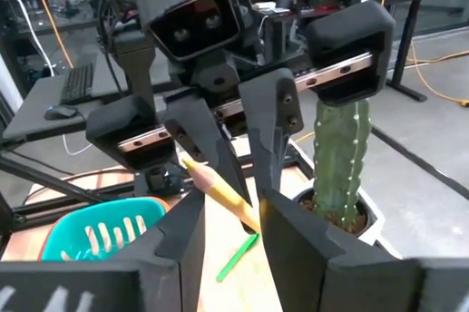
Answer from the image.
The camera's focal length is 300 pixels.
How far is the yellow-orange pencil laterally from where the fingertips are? Best guess: 0.9 cm left.
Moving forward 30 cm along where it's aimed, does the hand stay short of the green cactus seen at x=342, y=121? No.
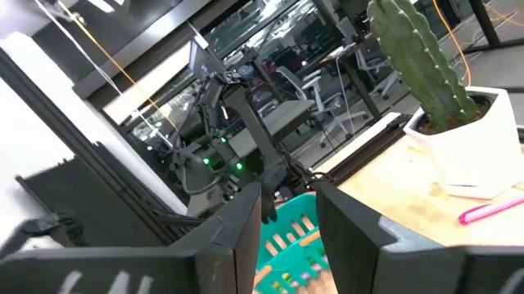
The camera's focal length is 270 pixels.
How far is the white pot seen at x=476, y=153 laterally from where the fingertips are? Best guess: 29.9 cm right.
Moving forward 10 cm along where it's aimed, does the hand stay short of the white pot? Yes.
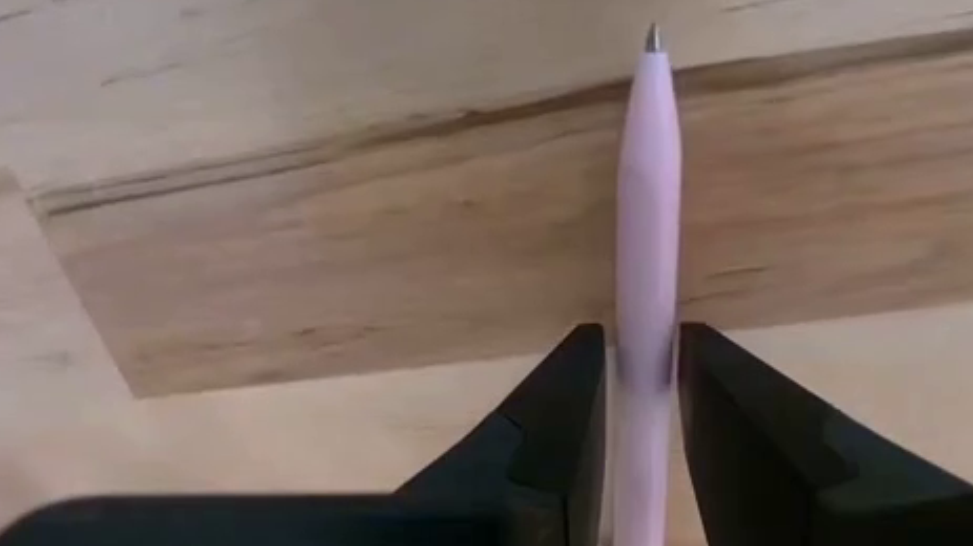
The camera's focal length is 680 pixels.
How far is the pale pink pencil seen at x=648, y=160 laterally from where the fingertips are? Best guess: 0.2 cm left.
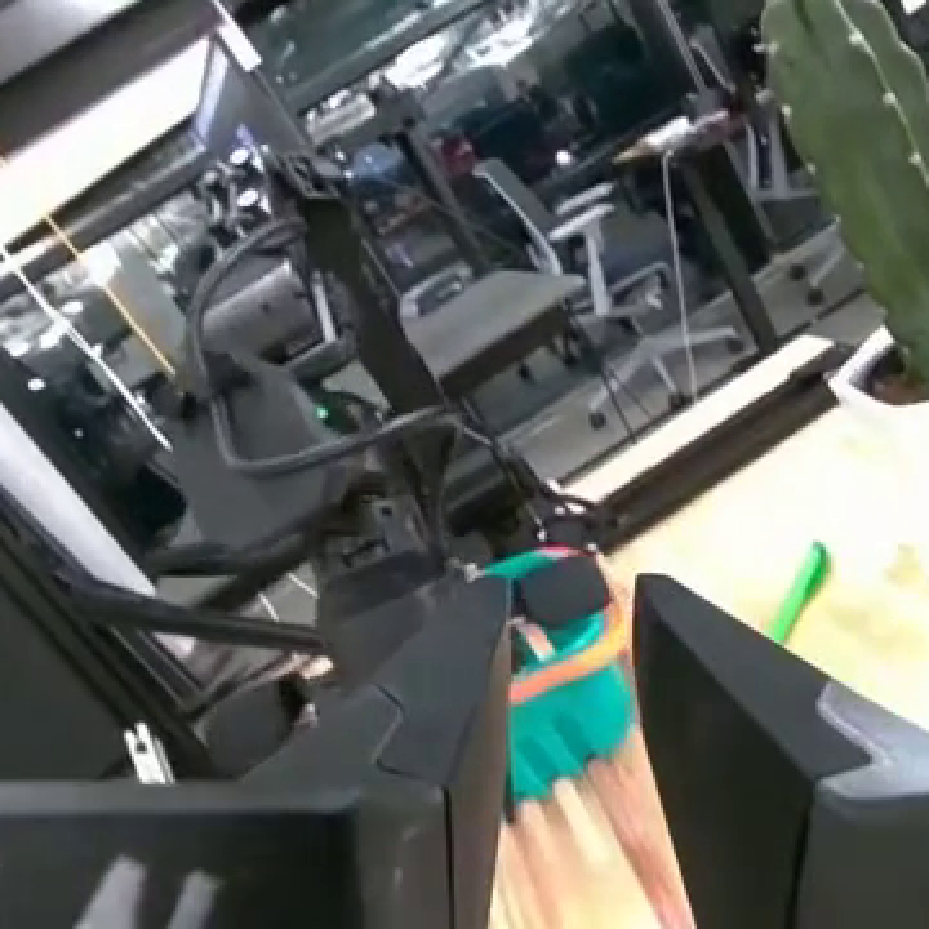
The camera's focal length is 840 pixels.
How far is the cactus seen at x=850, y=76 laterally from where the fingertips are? Best guess: 15.4 cm right.
